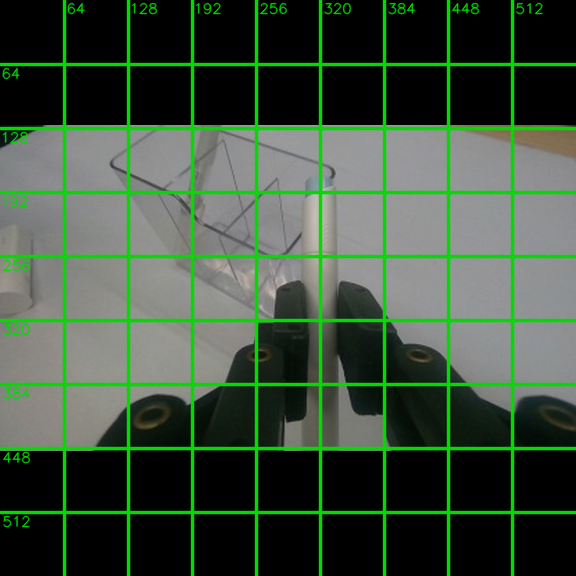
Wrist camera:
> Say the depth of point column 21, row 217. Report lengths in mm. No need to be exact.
314 mm
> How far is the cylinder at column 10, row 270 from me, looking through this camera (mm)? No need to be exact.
248 mm
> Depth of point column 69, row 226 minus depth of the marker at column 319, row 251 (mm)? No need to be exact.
215 mm
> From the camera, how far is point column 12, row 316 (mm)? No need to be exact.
249 mm
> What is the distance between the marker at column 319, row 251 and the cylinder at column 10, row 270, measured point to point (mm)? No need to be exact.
288 mm
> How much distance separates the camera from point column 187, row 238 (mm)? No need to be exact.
198 mm
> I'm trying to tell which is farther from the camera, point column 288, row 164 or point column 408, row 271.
point column 408, row 271
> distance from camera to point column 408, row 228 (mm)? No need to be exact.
274 mm
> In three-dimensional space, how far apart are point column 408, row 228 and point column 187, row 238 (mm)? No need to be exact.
192 mm
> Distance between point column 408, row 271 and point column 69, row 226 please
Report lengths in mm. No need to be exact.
328 mm
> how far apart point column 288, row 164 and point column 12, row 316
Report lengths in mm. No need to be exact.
259 mm
